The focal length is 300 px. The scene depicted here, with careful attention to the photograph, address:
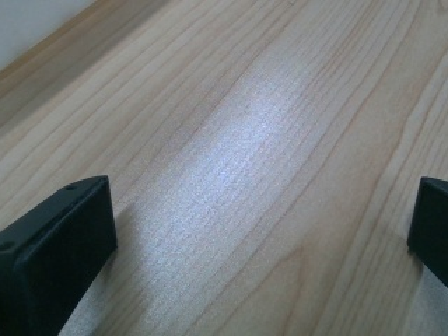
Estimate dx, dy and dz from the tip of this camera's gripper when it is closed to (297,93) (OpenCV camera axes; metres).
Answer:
(0.016, -0.038, 0.010)

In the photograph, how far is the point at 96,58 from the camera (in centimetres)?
13.5

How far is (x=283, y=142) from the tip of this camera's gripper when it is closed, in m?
0.02

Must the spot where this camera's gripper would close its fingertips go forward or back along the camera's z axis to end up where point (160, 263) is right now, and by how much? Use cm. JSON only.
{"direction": "back", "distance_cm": 1.8}

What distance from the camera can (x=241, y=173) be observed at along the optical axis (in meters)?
0.11

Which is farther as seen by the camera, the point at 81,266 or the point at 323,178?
the point at 323,178

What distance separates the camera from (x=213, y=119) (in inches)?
4.66

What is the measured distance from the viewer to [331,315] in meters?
0.09

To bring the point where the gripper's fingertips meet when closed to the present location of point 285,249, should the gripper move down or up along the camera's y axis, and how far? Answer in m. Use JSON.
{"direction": "down", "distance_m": 0.018}

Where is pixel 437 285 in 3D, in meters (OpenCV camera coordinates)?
(0.065, 0.036, 0.089)

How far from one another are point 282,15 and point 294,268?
0.12 metres

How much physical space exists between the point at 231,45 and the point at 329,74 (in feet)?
0.15

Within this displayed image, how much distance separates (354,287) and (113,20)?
0.15m

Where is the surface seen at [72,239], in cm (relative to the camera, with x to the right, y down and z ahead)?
(-3.2, 1.5, 6.5)

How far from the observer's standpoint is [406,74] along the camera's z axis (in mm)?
125

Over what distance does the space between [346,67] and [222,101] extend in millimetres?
56

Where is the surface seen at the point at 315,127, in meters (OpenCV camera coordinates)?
(0.035, -0.015, 0.115)

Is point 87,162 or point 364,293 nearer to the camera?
point 364,293

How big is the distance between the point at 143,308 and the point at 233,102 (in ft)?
0.26

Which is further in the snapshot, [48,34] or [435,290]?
[48,34]

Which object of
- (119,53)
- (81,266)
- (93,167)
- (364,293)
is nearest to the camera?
(81,266)

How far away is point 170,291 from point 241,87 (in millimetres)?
81

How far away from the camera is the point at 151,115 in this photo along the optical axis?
0.394 feet

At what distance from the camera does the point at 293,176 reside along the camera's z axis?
107 millimetres

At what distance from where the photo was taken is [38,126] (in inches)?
4.70

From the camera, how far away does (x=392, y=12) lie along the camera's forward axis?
14.2 centimetres

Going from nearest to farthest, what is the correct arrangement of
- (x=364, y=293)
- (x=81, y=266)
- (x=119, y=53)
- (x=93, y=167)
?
(x=81, y=266)
(x=364, y=293)
(x=93, y=167)
(x=119, y=53)
